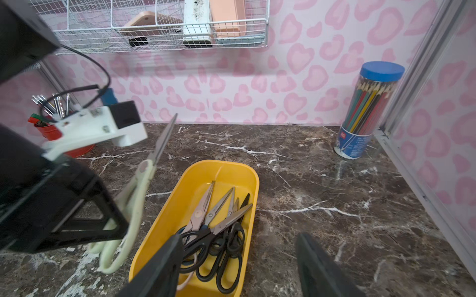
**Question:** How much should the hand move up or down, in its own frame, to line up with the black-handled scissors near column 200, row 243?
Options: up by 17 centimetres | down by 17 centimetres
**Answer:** down by 17 centimetres

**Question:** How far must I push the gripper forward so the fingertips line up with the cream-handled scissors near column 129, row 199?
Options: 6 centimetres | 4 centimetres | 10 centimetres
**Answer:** 10 centimetres

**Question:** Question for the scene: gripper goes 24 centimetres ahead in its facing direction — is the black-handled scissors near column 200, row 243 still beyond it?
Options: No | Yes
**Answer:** No

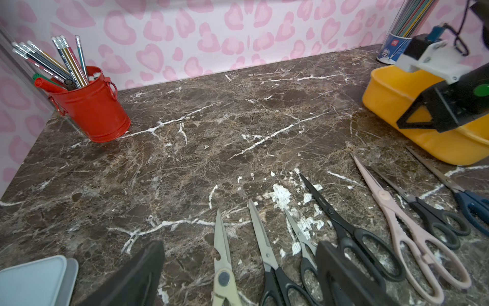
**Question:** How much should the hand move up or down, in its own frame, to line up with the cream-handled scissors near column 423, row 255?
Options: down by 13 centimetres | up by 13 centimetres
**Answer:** down by 13 centimetres

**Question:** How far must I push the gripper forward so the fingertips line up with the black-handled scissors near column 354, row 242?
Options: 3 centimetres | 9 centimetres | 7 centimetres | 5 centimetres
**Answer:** 9 centimetres

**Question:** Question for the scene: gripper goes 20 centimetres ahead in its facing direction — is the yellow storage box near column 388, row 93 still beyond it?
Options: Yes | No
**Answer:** Yes

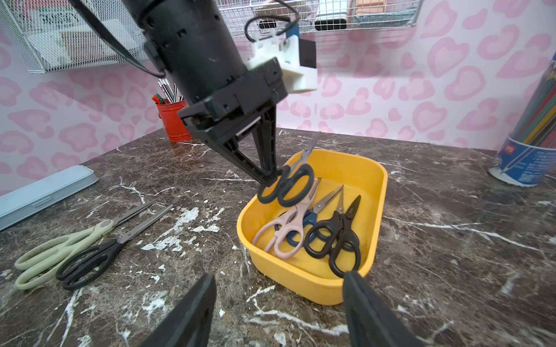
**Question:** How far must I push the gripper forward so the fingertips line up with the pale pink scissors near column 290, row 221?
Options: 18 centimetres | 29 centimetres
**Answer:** 18 centimetres

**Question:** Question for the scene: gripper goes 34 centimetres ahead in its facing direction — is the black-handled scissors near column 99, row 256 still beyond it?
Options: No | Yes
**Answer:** No

